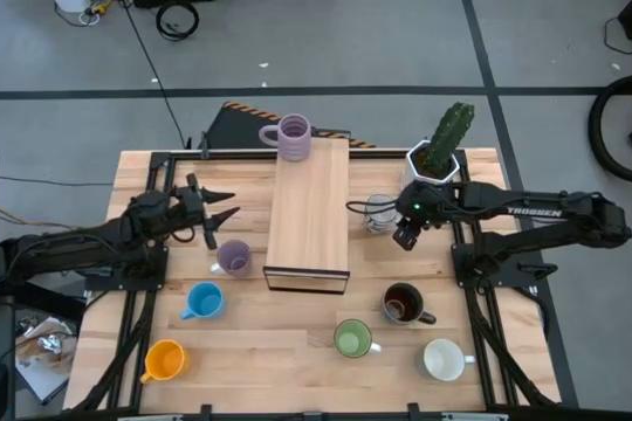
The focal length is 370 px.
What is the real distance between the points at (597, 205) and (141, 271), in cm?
101.9
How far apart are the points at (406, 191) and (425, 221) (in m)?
0.101
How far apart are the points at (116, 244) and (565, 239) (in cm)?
94.5
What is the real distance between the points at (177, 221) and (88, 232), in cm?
18.1
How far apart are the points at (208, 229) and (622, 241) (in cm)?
82.6
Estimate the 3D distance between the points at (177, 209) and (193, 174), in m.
0.091
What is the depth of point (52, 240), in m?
0.755
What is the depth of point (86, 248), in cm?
79.1
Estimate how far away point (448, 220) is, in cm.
80.5
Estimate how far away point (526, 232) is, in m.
0.841
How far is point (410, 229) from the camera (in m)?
0.886
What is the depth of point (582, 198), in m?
0.681
